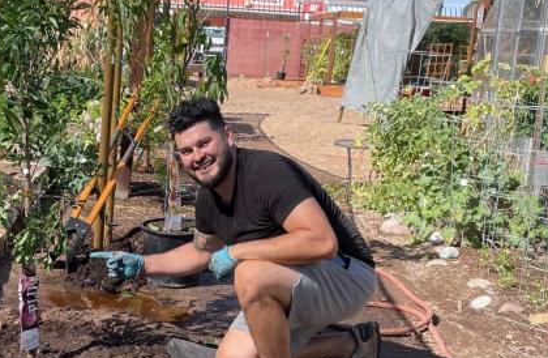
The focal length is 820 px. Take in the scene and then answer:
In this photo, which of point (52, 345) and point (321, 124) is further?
point (321, 124)

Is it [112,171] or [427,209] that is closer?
[112,171]

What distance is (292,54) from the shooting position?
2931 centimetres

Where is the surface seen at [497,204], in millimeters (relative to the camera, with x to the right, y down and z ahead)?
(1747, 211, 6720)

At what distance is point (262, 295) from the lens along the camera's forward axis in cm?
332

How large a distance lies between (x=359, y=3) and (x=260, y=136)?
25.3 meters

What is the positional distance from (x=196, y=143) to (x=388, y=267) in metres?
3.21

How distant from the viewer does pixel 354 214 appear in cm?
790

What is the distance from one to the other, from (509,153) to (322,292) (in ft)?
13.4

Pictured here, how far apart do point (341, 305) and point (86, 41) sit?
161 inches

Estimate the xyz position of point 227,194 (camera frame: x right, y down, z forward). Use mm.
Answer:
(-202, 65, 3534)

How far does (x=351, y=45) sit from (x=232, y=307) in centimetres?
1843

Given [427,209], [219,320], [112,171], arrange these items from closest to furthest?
[219,320], [112,171], [427,209]

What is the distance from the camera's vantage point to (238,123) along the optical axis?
15294 mm

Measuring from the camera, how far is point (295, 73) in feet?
95.3

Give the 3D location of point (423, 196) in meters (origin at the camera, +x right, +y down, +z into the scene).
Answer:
(1.23, 0.15, 7.02)

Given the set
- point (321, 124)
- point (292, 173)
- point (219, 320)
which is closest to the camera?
point (292, 173)

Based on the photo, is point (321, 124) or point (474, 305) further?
point (321, 124)

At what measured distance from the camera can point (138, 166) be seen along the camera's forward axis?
29.5 ft

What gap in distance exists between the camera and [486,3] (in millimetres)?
13335

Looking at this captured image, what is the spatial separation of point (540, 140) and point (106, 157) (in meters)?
4.51

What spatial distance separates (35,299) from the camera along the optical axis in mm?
3453

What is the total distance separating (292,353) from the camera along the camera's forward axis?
363cm
